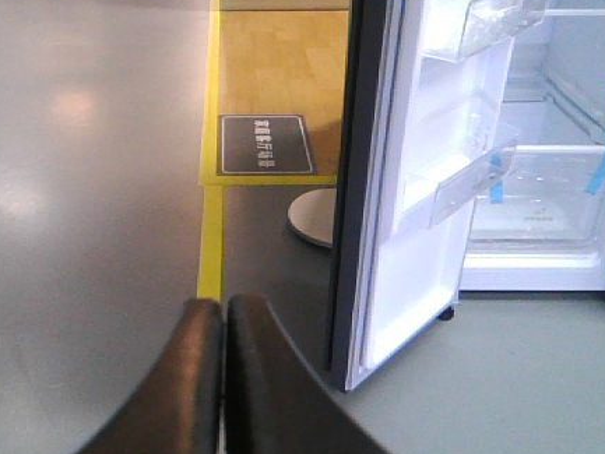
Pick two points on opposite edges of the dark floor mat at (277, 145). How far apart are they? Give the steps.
True size ≈ 28.8 cm
Opposite edges: (220, 145), (309, 145)
Size in pixels = 309 - 220 = 89 px
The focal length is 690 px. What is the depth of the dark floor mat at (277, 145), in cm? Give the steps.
Distance from the camera = focal length · true size / size in pixels = 690 · 28.8 / 89 = 223.3 cm
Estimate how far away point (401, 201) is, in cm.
107.7
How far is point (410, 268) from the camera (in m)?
1.256
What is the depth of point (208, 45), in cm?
310.6
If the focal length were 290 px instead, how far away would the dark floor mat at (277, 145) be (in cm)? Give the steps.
Distance from the camera = focal length · true size / size in pixels = 290 · 28.8 / 89 = 93.8 cm
